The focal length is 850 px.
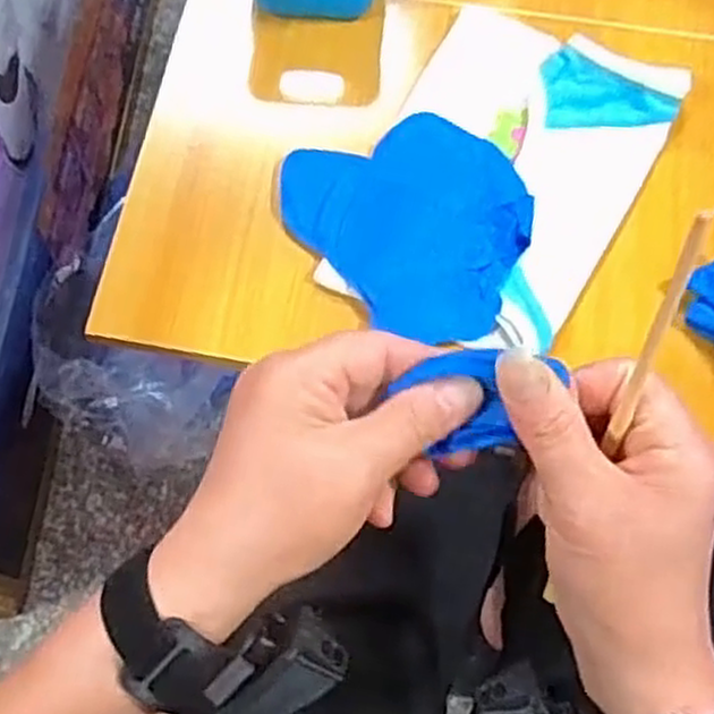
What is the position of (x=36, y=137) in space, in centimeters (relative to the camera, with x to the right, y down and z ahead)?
(-30.7, -20.9, 80.2)

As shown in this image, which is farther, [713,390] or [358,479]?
[713,390]

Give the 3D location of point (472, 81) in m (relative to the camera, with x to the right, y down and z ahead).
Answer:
(0.074, -0.180, 0.576)

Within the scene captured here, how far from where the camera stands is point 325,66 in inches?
24.77

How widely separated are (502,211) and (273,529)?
0.972 ft

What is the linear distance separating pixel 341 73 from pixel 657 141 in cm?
22.4

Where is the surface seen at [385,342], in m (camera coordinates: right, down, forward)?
(0.011, -0.005, 0.333)

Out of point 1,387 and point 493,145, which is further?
point 1,387

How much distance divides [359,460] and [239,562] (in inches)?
2.27

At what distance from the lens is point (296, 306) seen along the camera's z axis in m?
0.519

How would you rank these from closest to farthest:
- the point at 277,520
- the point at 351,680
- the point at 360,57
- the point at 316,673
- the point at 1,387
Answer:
the point at 277,520 → the point at 316,673 → the point at 351,680 → the point at 360,57 → the point at 1,387

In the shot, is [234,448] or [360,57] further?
[360,57]

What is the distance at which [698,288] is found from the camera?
0.522 metres

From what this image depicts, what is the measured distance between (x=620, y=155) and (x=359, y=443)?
0.341 meters

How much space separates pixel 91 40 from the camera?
92.2 cm

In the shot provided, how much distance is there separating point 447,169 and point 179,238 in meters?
0.173

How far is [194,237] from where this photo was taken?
532mm

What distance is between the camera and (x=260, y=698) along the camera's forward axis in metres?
0.337

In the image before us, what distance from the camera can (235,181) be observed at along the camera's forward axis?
1.800 feet

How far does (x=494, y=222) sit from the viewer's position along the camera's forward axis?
20.90 inches

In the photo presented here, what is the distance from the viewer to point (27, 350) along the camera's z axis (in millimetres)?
838

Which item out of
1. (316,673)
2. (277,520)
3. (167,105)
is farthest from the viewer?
(167,105)

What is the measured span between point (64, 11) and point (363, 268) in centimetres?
52.0
